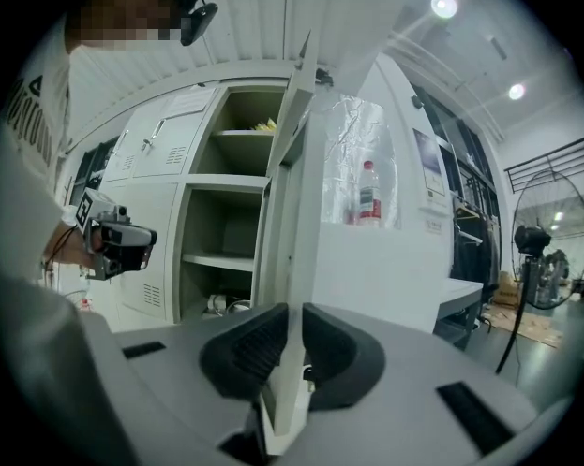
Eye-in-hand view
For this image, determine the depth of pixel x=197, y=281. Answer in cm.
about 47.6 cm

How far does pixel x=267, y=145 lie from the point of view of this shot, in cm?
about 49.0 cm

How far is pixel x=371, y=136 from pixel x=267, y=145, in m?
about 0.430 m

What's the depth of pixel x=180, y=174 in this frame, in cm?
about 35.1 cm

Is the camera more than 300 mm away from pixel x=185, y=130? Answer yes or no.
yes

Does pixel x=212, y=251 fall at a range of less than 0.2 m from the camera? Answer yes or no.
no

